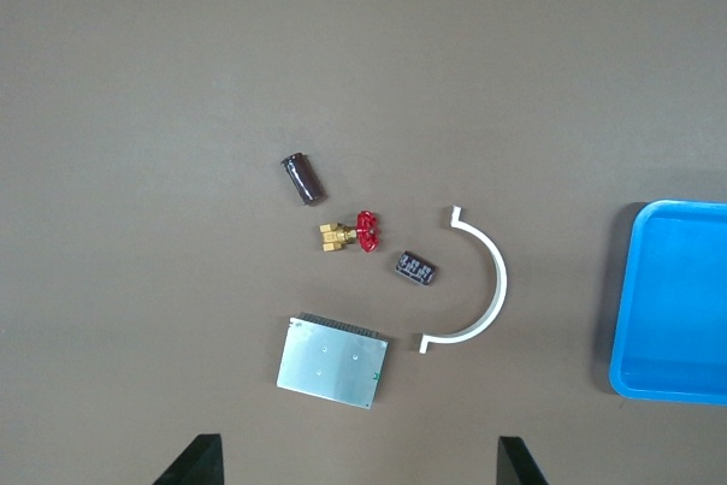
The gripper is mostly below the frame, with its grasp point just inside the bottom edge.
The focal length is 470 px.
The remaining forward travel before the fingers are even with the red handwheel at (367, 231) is 16.6 inches.
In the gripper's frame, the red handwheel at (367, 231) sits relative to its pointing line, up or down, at 3.6 inches up.
